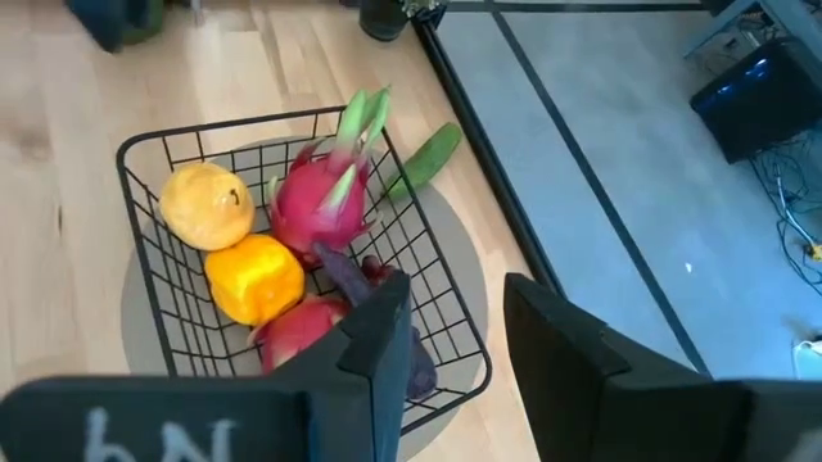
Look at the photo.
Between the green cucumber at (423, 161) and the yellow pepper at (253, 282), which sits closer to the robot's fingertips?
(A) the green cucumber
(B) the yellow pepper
(B) the yellow pepper
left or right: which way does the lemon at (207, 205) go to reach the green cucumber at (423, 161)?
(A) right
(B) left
(A) right
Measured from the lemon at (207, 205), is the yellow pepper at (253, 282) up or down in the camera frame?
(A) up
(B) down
(B) down
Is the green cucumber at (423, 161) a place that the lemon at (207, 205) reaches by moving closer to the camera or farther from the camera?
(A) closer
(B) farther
(B) farther
